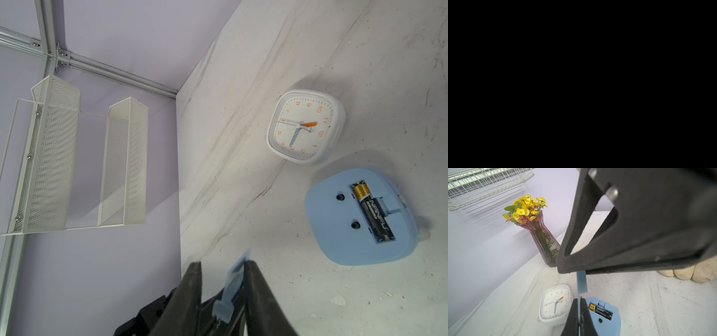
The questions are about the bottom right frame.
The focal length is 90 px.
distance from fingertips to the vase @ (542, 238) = 32cm
